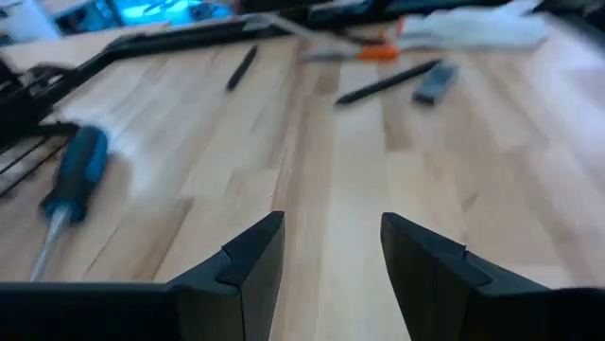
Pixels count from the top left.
[request] Which side of the frame should the arm head for if it wants to touch the black pen at (412, 72): left or right? Answer in JSON.
[reply] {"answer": "right"}
[request] Would it be wrong to deny that the black pen at (412, 72) is to the left of the thin metal shaft at (60, 221), from the camera's perspective? Answer in JSON.
[reply] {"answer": "no"}
[request] If the picture were mirrored top-to-bottom, would the thin metal shaft at (60, 221) then sit nearer the bottom edge than the black pen at (412, 72)? Answer in JSON.
[reply] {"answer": "no"}
